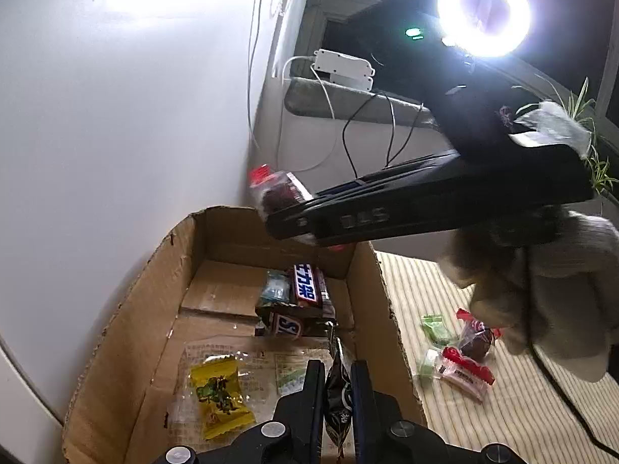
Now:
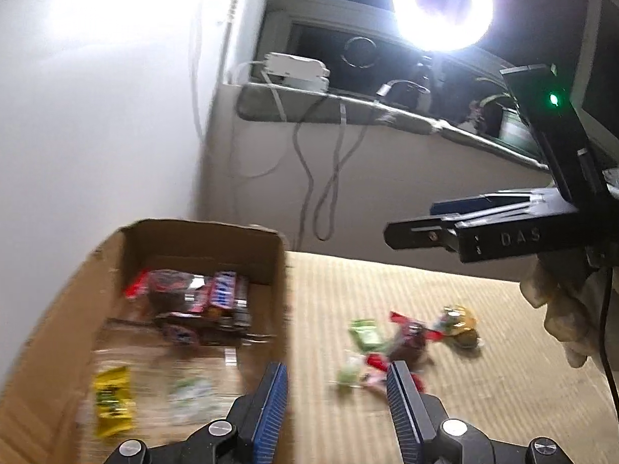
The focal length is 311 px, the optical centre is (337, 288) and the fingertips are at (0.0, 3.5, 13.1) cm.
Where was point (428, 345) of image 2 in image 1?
[493, 341]
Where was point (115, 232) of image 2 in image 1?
[186, 218]
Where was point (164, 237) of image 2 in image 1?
[232, 225]
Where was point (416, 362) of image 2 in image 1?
[484, 355]
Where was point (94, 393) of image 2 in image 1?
[195, 387]
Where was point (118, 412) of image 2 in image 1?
[232, 407]
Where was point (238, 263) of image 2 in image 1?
[307, 255]
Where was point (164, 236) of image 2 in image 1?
[233, 224]
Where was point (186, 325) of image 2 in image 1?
[293, 315]
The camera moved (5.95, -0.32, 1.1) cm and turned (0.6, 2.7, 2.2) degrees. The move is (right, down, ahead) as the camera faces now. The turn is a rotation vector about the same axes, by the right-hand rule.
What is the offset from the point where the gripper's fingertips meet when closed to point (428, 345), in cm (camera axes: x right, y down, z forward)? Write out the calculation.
Same point in image 1: (493, 341)
Lens distortion: too large to triangulate
Depth by eye ≈ 29.9 cm
Right of the camera ≈ 9.1 cm
Down from the camera ≈ 5.8 cm
From the fingertips = (right, down, depth) - fingertips = (9.1, 5.8, 29.9) - (0.0, 3.5, 13.1) = (9.1, 2.3, 16.8) cm
Between the fingers? no
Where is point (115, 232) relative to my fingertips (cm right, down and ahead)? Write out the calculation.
Same point in image 1: (186, 218)
Lens distortion: too large to triangulate
Depth by eye ≈ 23.3 cm
Right of the camera ≈ -20.8 cm
Down from the camera ≈ -5.2 cm
From the fingertips = (right, down, depth) - fingertips = (-20.8, -5.2, 23.3) - (0.0, 3.5, 13.1) = (-20.8, -8.7, 10.2) cm
Between the fingers? no
